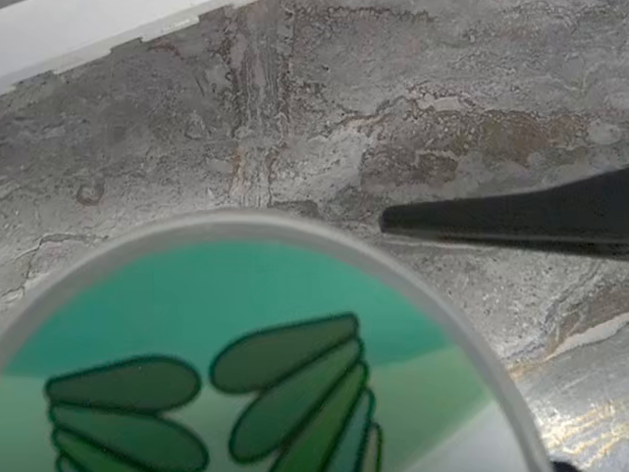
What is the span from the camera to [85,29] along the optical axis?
18.8cm

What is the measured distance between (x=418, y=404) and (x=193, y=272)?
0.033 m

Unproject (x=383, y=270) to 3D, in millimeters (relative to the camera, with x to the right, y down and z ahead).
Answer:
(9, 4, 91)

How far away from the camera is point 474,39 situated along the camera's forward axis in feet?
1.156

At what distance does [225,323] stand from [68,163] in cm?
26.4

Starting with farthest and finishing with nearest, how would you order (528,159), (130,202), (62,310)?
(528,159) → (130,202) → (62,310)

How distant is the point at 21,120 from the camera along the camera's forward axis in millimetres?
321

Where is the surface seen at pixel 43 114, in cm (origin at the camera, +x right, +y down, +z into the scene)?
(-14.1, -5.9, 32.2)

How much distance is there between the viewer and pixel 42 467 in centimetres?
8.6

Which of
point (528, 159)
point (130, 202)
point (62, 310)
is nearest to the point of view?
point (62, 310)

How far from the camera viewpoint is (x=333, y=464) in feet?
0.288

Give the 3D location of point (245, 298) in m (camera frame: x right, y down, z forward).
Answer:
(-0.010, 0.007, 0.091)

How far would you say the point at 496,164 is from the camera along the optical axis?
0.352 metres

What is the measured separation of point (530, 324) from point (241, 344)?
0.943 ft

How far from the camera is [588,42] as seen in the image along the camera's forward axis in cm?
36.0

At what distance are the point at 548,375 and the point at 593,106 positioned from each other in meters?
0.131

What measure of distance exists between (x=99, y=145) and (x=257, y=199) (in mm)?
85

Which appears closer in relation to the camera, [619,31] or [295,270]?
[295,270]

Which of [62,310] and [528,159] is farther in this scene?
[528,159]

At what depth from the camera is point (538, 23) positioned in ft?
1.172

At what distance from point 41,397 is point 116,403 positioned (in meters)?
0.010

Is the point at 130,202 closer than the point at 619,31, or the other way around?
the point at 130,202

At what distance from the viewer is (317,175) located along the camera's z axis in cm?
34.0
